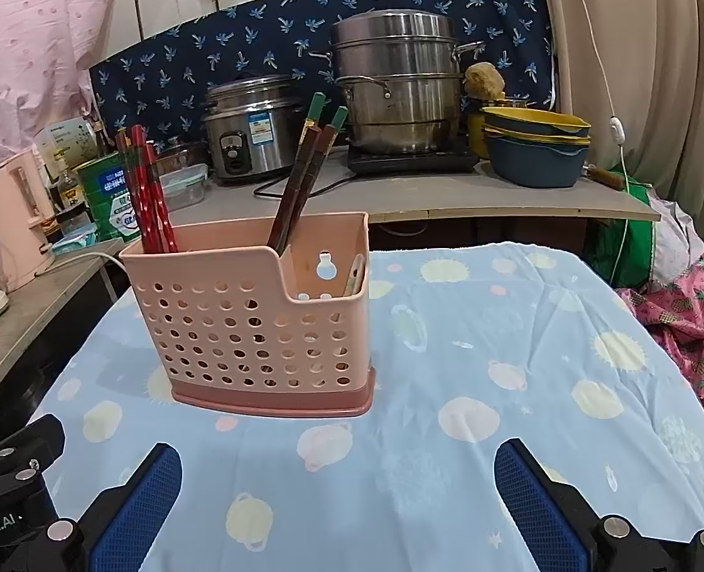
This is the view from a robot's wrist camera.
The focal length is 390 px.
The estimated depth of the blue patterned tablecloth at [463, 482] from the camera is 22.6 cm.
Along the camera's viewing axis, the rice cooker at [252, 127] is 82.3 cm out.
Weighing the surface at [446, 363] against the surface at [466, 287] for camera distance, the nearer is the surface at [446, 363].
